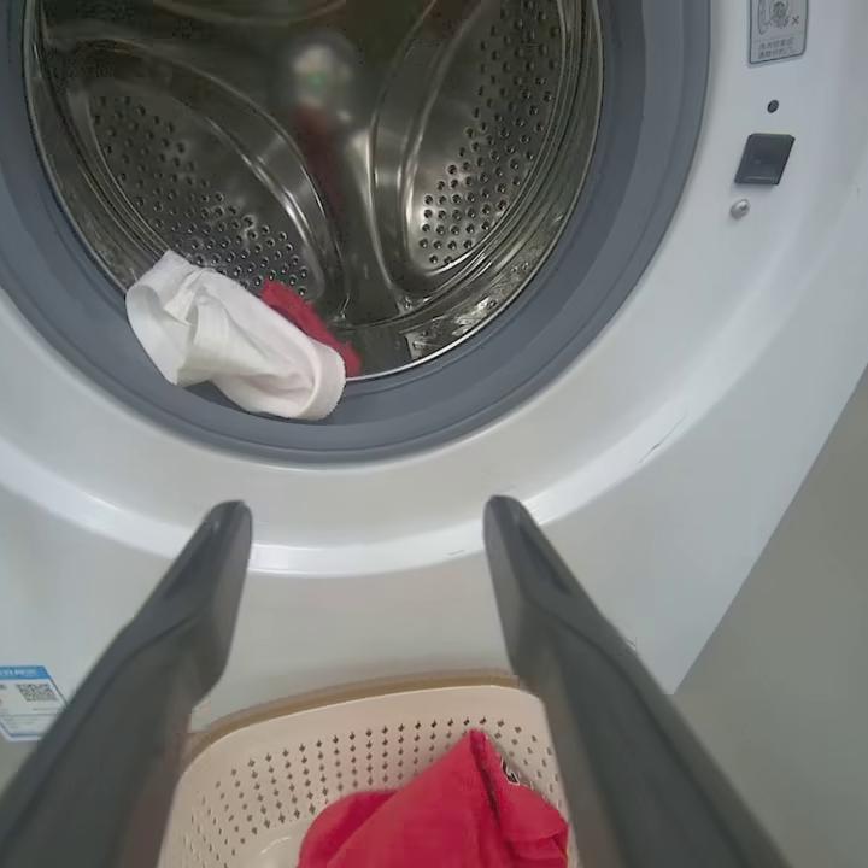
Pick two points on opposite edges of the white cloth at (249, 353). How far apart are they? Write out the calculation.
Real span ≈ 13.6 cm
Endpoints: (125, 295), (340, 396)
Apparent span = √((340 - 125)² + (396 - 295)²) = 238 px
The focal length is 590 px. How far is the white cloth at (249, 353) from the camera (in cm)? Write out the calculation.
Depth = focal length × real span / apparent span = 590 × 13.6 / 238 = 33.7 cm
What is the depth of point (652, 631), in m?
0.460
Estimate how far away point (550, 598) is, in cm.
8.2
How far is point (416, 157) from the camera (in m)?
0.568
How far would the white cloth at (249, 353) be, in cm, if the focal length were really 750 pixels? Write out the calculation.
Depth = focal length × real span / apparent span = 750 × 13.6 / 238 = 42.9 cm
